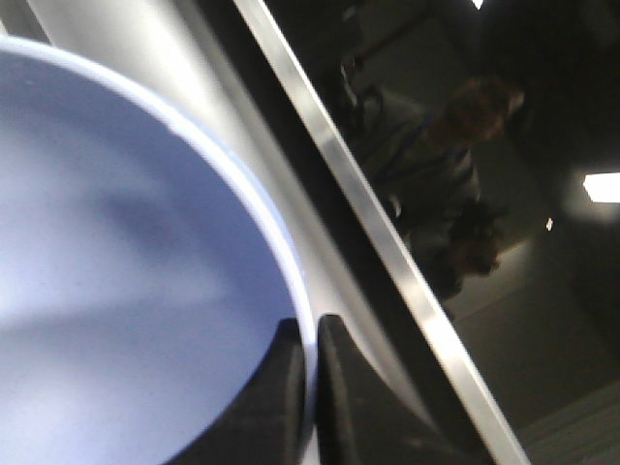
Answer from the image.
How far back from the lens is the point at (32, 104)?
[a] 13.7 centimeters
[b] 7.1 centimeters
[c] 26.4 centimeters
[a] 13.7 centimeters
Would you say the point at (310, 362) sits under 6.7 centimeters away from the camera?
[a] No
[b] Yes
[a] No
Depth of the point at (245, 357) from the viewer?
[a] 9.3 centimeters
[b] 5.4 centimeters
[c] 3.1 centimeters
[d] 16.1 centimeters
[d] 16.1 centimeters
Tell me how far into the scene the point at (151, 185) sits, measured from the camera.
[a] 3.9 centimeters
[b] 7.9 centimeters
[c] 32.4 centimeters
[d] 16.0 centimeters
[d] 16.0 centimeters
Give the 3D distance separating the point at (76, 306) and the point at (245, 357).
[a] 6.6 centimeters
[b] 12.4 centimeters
[a] 6.6 centimeters
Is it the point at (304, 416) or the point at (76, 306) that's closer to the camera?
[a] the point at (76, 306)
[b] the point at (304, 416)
[b] the point at (304, 416)
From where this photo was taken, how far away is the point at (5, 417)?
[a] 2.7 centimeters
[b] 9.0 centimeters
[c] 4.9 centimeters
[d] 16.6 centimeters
[d] 16.6 centimeters
